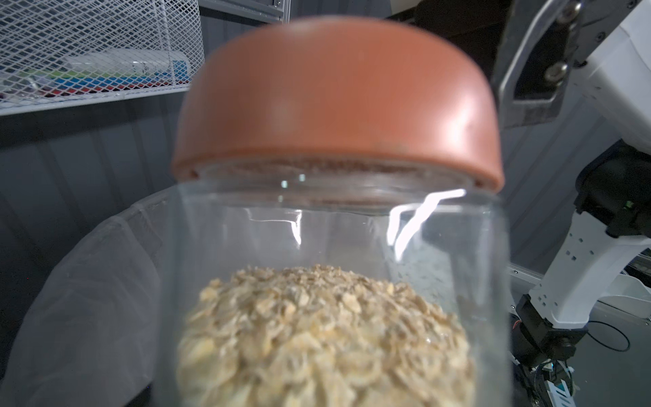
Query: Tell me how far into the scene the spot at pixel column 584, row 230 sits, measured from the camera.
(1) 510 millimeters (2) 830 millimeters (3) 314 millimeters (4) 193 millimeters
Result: 3
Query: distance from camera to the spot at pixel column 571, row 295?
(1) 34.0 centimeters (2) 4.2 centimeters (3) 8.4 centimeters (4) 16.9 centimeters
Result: 1
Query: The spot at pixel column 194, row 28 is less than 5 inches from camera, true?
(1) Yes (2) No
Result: 2
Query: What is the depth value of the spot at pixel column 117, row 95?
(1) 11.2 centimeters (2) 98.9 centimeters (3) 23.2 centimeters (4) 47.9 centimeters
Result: 3
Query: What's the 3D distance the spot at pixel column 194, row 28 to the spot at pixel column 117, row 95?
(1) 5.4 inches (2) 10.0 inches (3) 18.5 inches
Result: 1
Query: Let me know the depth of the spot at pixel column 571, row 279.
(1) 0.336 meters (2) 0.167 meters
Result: 1
